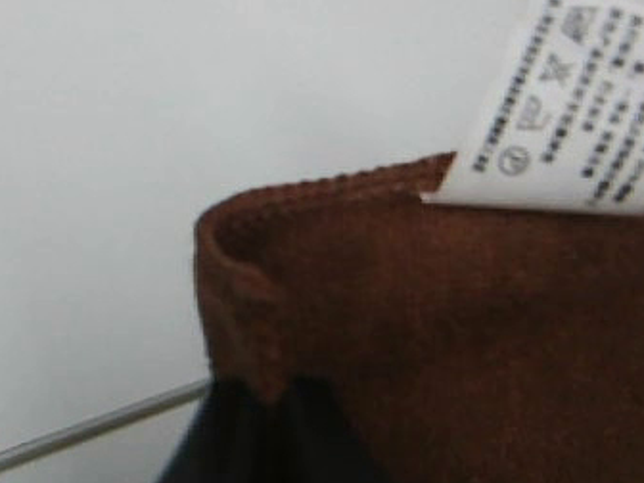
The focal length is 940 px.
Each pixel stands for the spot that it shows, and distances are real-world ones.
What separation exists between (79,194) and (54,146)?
18mm

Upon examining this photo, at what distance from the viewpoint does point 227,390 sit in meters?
0.114

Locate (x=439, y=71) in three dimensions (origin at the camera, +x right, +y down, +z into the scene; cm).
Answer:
(3.6, -5.2, 29.0)

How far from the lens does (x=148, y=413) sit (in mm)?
220

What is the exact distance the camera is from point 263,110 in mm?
273

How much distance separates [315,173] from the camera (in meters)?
0.263

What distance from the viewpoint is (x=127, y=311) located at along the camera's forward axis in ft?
0.764

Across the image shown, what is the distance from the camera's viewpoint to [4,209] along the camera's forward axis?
244 mm

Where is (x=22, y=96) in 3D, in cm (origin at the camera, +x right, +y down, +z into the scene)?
(-8.5, -4.1, 26.3)

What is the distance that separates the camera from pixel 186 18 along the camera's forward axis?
288mm

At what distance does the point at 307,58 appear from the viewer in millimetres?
286

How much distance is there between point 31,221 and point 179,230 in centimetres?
3.9

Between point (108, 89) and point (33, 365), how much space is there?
87mm

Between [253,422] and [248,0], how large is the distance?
0.215 metres

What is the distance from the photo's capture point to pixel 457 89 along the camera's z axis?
0.287m

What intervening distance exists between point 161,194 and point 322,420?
15.7 centimetres

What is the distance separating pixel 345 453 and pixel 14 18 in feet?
0.727

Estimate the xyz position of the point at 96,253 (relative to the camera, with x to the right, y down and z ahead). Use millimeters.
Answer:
(-58, 3, 241)
